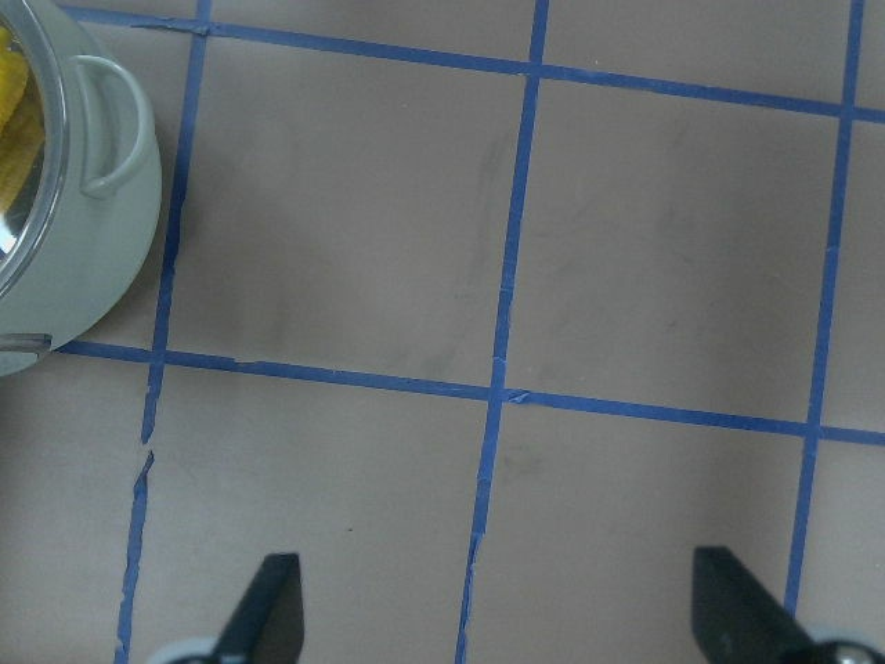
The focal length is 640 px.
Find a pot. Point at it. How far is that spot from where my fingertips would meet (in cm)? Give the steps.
Where the fingertips would meet: pixel (493, 565), depth ≈ 16.0 cm
Pot: pixel (85, 235), depth ≈ 35.5 cm
Forward = object depth − fingertip depth = 35.5 − 16.0 = 19.5 cm
Right of the fingertips ≈ -21.1 cm
Down from the fingertips ≈ -11.2 cm
Total distance = √(forward² + right² + down²) = √(19.5² + (-21.1)² + (-11.2)²) = 30.8 cm
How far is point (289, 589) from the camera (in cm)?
13.5
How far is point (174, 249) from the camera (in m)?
0.459
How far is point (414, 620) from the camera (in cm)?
46.8
